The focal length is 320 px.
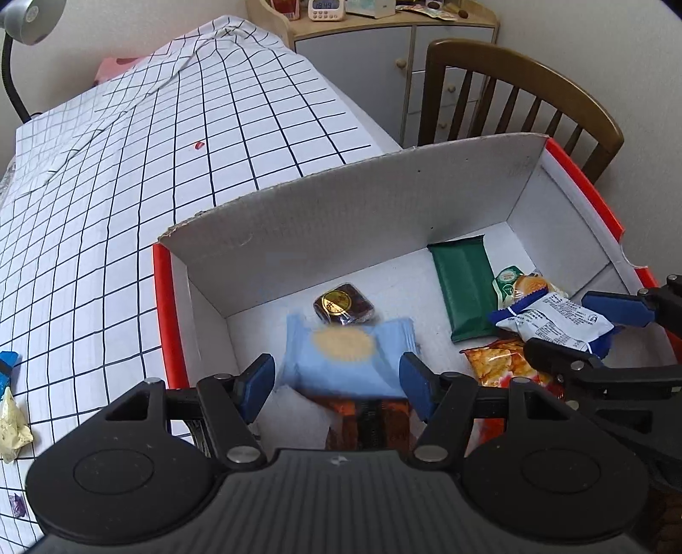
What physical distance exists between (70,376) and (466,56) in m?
0.820

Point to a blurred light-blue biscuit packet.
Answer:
(348, 358)

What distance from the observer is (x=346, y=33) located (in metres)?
0.513

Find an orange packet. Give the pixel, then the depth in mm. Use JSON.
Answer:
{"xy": [499, 362], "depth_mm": 172}

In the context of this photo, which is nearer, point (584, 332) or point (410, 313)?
point (584, 332)

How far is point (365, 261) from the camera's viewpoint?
0.250 m

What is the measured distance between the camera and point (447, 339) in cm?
23.0

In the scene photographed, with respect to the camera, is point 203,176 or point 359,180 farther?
point 203,176

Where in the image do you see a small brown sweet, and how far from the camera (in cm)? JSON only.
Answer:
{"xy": [343, 303], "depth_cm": 21.8}

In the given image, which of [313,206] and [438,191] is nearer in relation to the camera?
[313,206]

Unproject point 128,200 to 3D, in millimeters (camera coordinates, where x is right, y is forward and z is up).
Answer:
(-260, 324, 102)

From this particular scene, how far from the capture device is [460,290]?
0.238m

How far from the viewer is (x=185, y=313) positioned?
15.0 centimetres

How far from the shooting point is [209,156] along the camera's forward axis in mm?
346

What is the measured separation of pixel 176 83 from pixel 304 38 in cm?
26.8

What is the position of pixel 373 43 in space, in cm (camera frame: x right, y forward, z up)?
(7.8, 55.4, 52.8)

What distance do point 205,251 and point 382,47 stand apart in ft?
2.200

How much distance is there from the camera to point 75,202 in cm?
33.7

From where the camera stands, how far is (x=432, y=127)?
69.0cm

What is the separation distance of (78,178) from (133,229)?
0.745 feet
